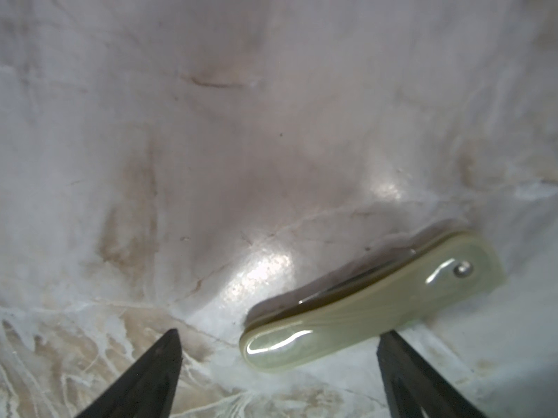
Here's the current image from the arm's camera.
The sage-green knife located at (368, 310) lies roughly 3.6 centimeters from the fingertips.
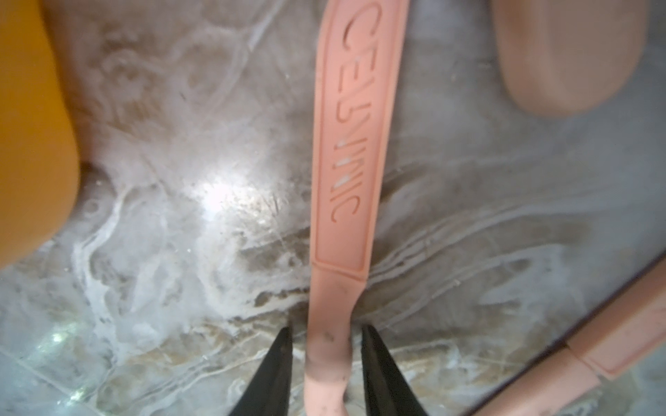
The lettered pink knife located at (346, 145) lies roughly 7.4 centimeters from the fingertips.
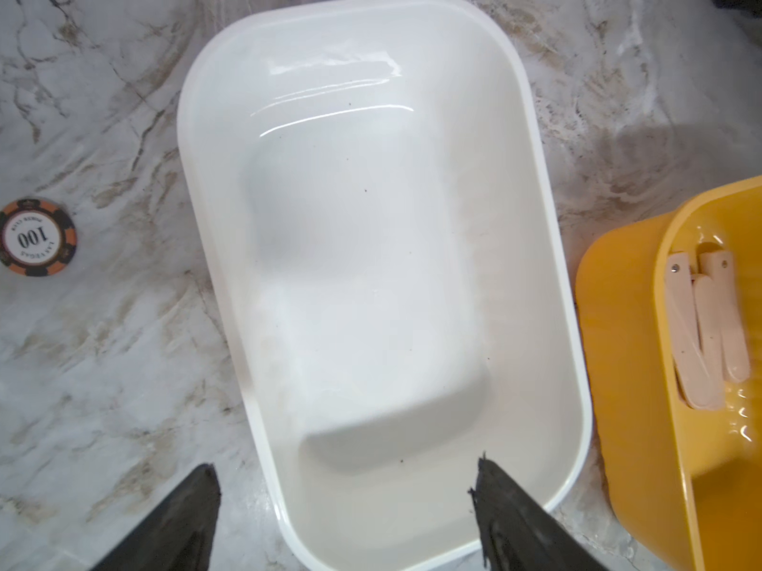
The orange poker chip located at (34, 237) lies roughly 20.6 centimeters from the fingertips.
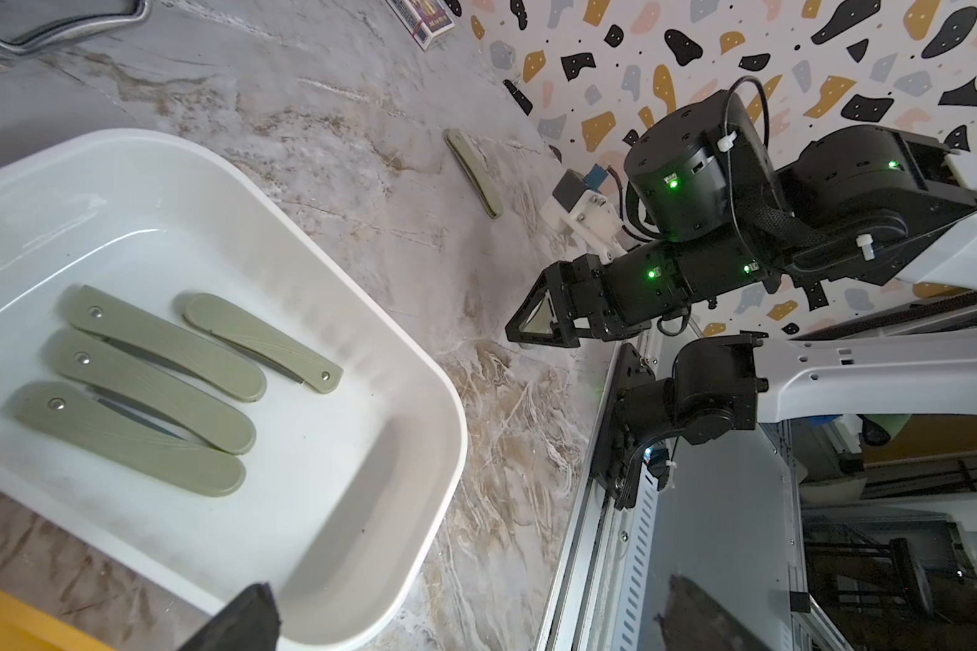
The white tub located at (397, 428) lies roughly 21.4 centimeters from the fingertips.
